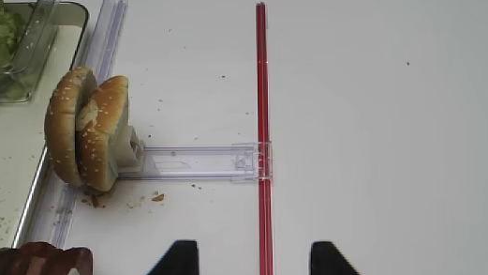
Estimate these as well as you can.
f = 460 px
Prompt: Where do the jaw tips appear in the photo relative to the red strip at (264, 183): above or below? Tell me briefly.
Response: In the photo, the jaw tips are below the red strip at (264, 183).

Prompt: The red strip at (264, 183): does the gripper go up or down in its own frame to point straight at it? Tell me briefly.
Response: You'd move down.

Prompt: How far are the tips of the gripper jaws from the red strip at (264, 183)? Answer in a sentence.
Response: The red strip at (264, 183) is located 259 millimeters from the end effector's fingertips.

